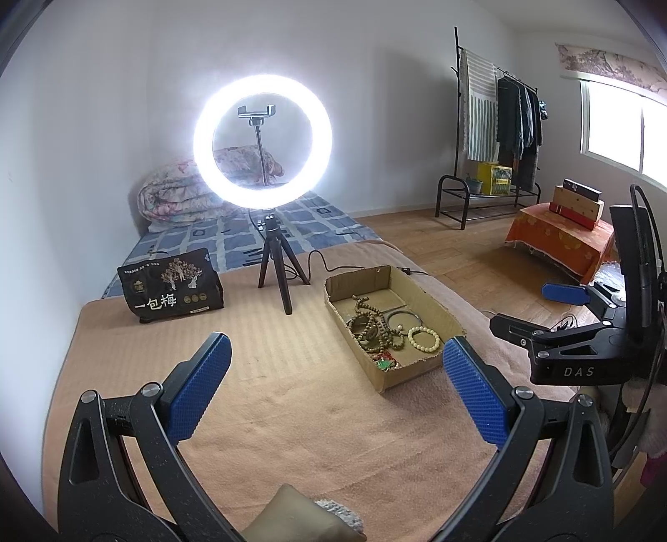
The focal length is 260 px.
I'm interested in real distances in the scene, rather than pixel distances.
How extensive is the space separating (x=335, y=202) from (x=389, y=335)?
63.03 inches

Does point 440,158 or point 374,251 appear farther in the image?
point 440,158

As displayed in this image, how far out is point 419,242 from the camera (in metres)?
1.62

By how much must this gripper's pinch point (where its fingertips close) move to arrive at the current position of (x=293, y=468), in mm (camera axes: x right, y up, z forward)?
(-52, -226, 115)

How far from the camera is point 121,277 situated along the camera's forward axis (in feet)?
1.40

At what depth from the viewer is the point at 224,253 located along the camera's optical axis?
2.697 ft

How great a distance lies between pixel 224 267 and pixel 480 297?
42.92 inches

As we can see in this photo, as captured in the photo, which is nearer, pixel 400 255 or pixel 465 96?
pixel 400 255

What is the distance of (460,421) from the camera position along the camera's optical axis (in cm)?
28.9

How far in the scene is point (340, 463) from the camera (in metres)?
0.25

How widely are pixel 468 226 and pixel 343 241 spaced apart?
1475 mm

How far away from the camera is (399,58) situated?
1.54 m

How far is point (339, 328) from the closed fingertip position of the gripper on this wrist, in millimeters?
355

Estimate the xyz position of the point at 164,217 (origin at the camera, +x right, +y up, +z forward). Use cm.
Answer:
(-81.9, 21.9, 103.0)

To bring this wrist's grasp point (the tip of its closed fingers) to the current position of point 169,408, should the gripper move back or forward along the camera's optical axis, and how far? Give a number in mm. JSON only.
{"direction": "back", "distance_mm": 70}

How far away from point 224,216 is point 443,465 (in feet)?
4.18

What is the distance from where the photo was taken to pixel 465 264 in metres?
1.35

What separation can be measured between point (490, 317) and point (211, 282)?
104.3 centimetres

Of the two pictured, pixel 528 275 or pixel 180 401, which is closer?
pixel 180 401

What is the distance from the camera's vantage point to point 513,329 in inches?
5.68

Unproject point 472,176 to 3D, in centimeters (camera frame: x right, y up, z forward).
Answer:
(120.6, 75.7, 193.3)

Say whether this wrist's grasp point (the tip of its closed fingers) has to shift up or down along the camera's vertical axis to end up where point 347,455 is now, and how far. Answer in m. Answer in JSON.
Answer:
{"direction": "down", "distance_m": 0.214}

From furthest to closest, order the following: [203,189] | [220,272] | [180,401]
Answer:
[203,189] → [220,272] → [180,401]

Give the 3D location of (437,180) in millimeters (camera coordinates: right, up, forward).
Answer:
(962, 780, 2192)

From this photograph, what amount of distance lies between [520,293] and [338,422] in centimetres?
121.3

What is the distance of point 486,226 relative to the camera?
1885mm

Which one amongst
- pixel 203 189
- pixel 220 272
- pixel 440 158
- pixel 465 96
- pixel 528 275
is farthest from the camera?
pixel 440 158
